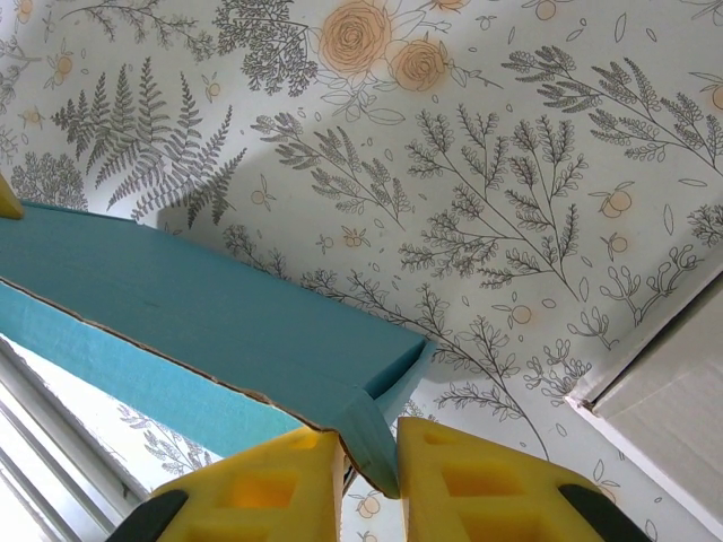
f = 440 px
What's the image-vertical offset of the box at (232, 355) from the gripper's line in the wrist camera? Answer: Up by 0.1 inches.
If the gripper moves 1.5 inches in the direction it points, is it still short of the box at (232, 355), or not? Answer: No.
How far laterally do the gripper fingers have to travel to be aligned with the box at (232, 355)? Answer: Left by 1.4 inches.
